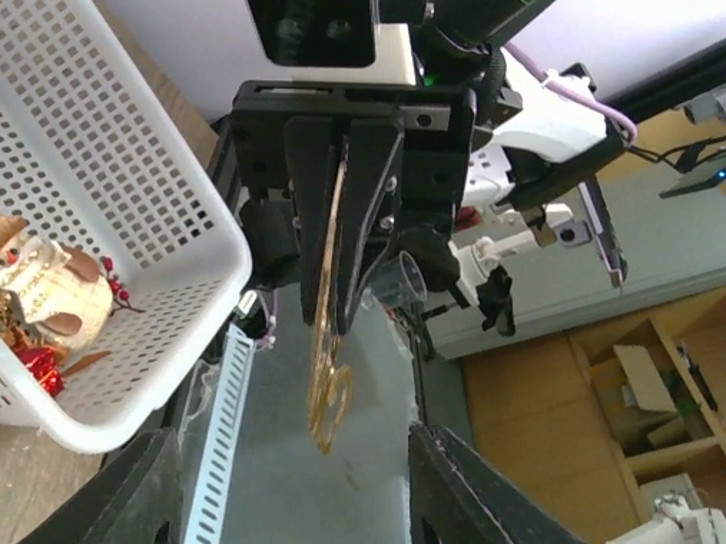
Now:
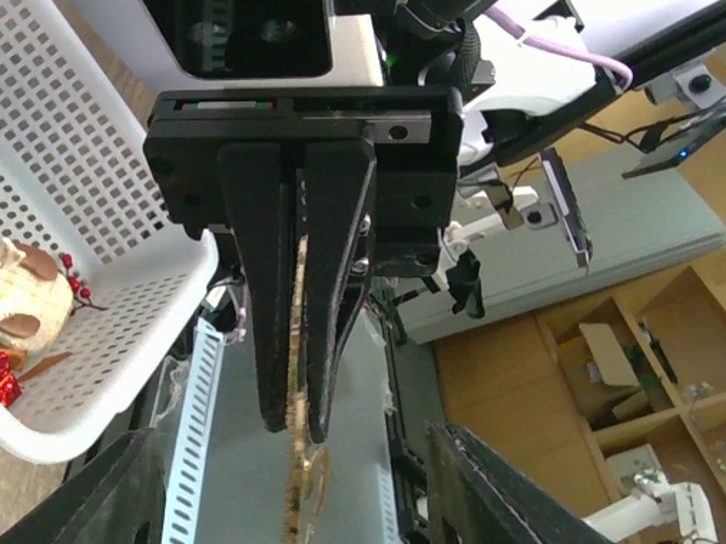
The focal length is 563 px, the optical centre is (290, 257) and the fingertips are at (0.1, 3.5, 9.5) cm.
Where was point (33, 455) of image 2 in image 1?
[77, 444]
